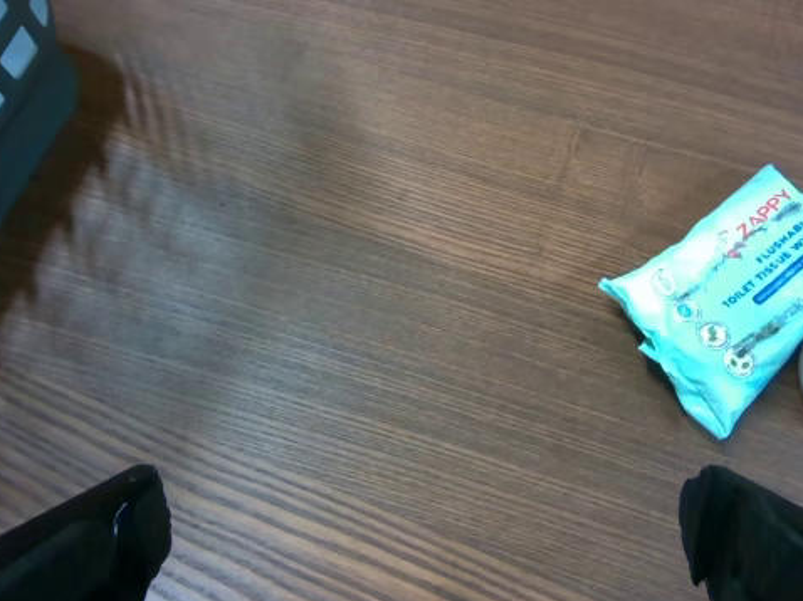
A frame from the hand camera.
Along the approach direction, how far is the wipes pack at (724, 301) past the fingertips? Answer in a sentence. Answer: In the pointing direction, the distance still to close between the jaws and the wipes pack at (724, 301) is 14.8 centimeters.
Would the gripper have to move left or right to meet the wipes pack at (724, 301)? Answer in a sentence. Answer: Relative to the gripper, the wipes pack at (724, 301) is on the right.
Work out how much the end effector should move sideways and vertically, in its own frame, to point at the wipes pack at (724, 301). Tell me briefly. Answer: Move the gripper 13.2 centimeters right and 3.4 centimeters down.
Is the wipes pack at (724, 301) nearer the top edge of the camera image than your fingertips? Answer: Yes.
